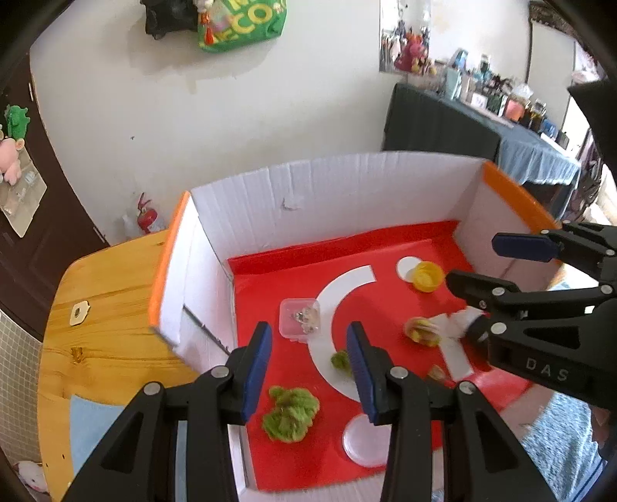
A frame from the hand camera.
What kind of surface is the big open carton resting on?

A wooden table

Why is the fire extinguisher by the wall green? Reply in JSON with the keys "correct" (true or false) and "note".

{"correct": false, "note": "The fire extinguisher by the wall is red, not green."}

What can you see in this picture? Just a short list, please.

Open box, small items, robot grippers, wooden table, fire extinguisher, cluttered desk

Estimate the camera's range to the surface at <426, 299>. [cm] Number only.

20.9

